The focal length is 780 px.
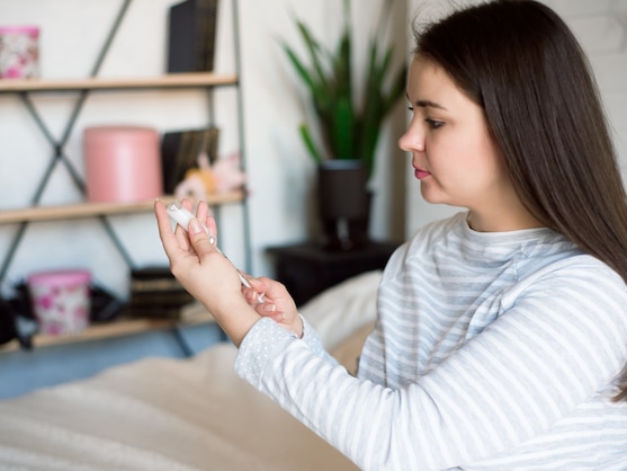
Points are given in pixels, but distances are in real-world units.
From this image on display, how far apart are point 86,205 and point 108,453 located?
1.10 metres

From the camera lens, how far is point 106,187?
88.2 inches

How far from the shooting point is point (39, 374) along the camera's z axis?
253 cm

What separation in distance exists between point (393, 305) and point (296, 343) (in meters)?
0.32

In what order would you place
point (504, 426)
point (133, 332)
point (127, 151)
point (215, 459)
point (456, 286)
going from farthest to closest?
point (133, 332)
point (127, 151)
point (215, 459)
point (456, 286)
point (504, 426)

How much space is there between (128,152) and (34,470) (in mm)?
1162

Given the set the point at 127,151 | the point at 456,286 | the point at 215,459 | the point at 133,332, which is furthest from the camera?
the point at 133,332

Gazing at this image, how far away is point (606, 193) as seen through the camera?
3.11ft

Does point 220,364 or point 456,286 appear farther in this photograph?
point 220,364

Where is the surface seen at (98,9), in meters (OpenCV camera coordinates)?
(-0.67, -0.71, 2.45)

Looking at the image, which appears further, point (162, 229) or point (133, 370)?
point (133, 370)

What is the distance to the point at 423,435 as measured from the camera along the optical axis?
84 cm

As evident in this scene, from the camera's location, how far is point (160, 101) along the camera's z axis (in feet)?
8.48

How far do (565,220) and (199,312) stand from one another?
5.38 feet

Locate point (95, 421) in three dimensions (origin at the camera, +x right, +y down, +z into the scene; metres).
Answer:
(-0.41, 0.35, 1.48)

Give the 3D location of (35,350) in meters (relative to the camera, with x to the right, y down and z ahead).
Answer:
(-0.89, 0.37, 2.51)

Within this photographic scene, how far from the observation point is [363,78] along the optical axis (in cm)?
290

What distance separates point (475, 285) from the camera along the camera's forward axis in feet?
3.46

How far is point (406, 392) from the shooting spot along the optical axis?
86cm

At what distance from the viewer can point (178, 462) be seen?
1269 mm

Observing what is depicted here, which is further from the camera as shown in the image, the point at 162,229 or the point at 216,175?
the point at 216,175

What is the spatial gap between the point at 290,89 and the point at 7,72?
1.02 metres

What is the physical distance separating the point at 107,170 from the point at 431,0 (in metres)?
1.04
